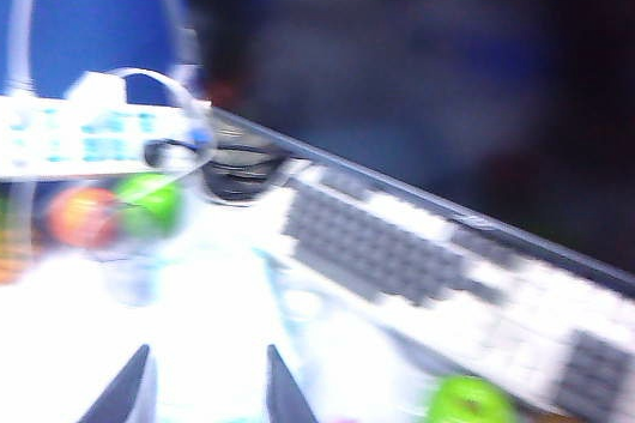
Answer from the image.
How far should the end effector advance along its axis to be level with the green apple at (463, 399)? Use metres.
0.210 metres along the approach axis.
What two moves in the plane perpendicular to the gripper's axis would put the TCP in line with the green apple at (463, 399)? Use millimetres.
The in-plane displacement from the gripper axis to the green apple at (463, 399) amounts to 172 millimetres to the right and 338 millimetres down.
